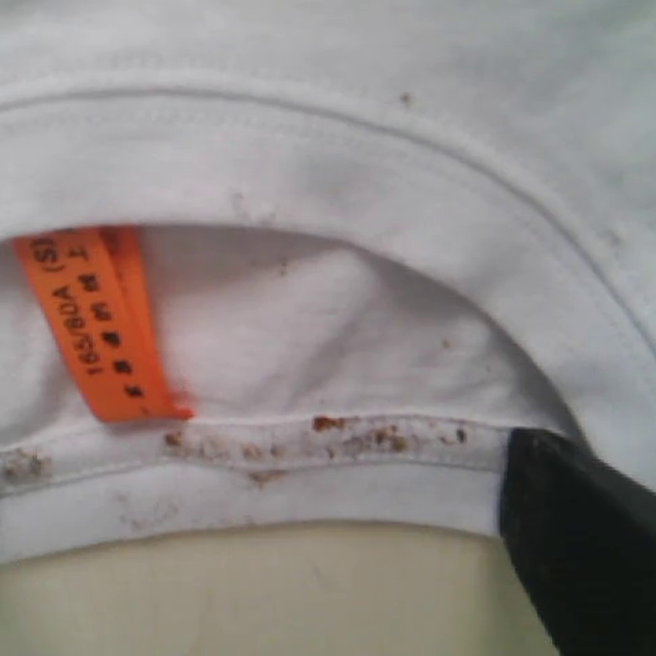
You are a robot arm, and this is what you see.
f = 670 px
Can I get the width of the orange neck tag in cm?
1.6 cm.
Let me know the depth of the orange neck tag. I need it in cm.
10.2 cm.
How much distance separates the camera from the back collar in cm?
11.6 cm.
